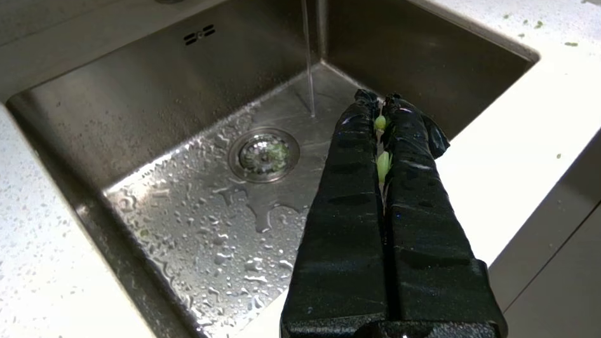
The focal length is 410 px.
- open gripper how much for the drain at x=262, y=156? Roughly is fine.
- ~4 in
